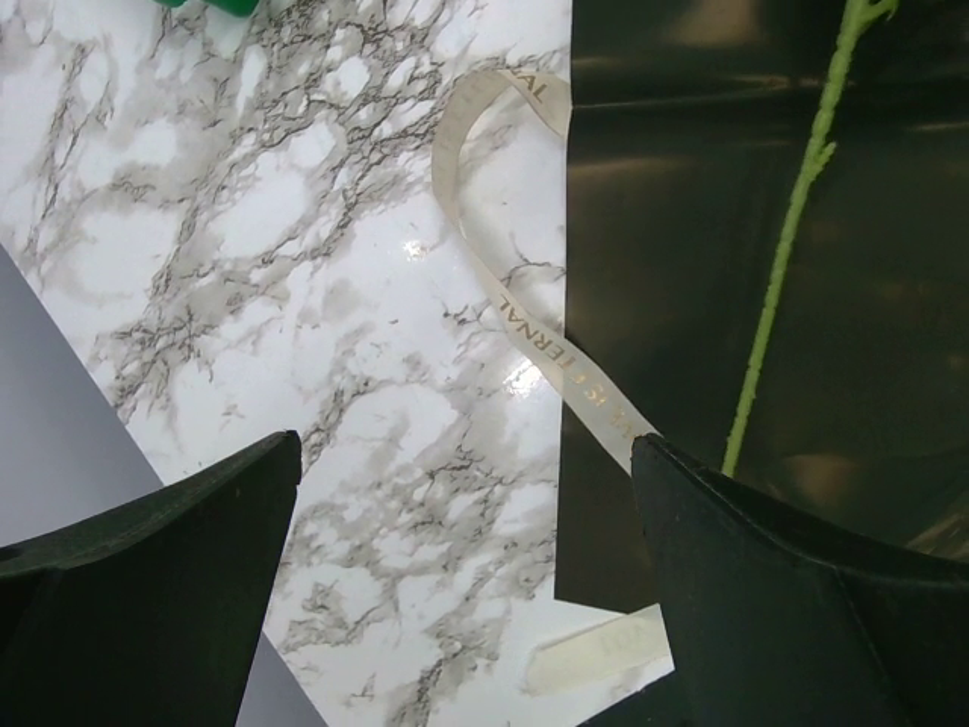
Approach-axis distance from fingertips to the cream ribbon, please. 0.8 cm
Does the end effector have to travel left to line up with the cream ribbon? no
